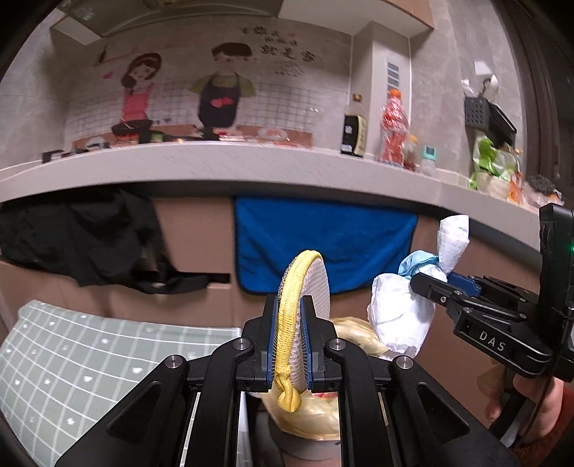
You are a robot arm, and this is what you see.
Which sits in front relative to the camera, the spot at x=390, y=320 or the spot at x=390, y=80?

the spot at x=390, y=320

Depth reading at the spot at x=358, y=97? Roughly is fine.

roughly 613 millimeters

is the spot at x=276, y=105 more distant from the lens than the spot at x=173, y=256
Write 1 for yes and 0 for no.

1

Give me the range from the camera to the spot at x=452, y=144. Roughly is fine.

roughly 520 millimeters

